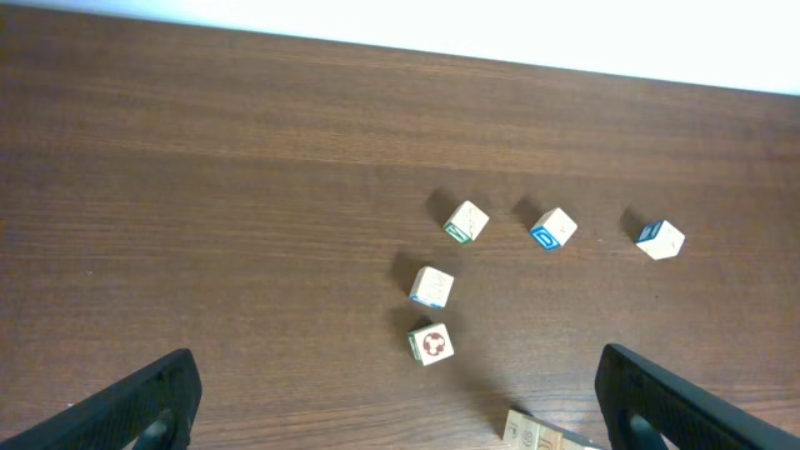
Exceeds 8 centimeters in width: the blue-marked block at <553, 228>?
No.
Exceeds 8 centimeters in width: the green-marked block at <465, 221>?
No.
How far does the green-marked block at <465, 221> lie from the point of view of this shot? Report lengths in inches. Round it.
About 16 inches.
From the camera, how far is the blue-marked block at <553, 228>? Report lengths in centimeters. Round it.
About 43 centimeters.
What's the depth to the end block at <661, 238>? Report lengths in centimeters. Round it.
About 45 centimeters.
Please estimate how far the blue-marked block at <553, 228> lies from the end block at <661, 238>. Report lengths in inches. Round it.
About 5 inches.
